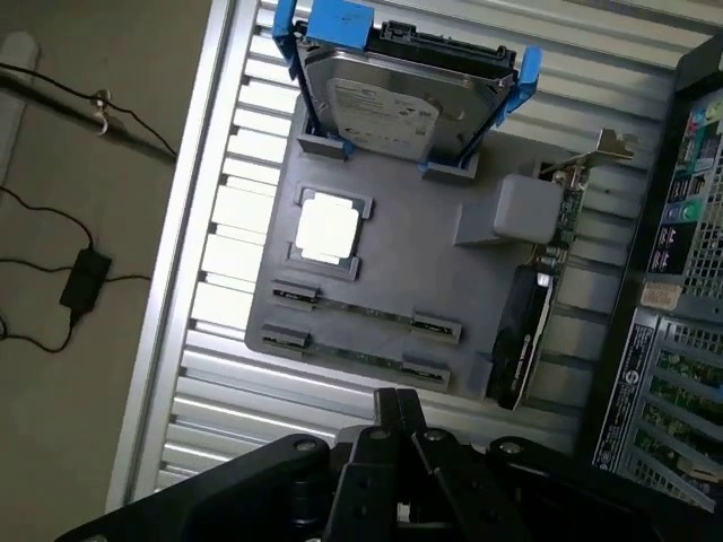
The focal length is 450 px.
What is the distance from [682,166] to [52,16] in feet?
5.12

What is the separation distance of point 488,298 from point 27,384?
1412 millimetres

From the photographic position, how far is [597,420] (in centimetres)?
33.8

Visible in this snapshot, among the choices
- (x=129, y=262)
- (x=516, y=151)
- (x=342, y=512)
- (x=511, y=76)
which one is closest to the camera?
(x=342, y=512)

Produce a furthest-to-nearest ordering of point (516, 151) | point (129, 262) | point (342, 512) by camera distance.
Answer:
point (129, 262)
point (516, 151)
point (342, 512)

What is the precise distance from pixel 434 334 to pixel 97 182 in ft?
3.99

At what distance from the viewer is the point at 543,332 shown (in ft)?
0.89

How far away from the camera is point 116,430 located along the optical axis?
1246 mm

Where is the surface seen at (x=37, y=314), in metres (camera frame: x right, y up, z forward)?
(-0.907, -0.108, 1.236)

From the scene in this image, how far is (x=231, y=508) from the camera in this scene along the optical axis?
0.282 feet

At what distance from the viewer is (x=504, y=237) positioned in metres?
0.22

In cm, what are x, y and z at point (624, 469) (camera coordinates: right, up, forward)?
(19.7, -14.4, 32.8)

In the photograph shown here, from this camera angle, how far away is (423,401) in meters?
0.36

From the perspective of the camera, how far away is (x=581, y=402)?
35.7cm

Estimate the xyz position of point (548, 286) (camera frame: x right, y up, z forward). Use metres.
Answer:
(0.114, -0.006, 0.270)

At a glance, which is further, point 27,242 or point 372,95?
point 27,242

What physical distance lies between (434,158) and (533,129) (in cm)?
9.5

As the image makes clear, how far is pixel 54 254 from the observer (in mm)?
1226

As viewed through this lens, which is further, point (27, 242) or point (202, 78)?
point (27, 242)

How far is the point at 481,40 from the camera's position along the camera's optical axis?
1.143 feet

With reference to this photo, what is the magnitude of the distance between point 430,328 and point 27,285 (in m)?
1.34

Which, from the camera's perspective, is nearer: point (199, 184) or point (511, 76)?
point (511, 76)

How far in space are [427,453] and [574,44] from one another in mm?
365
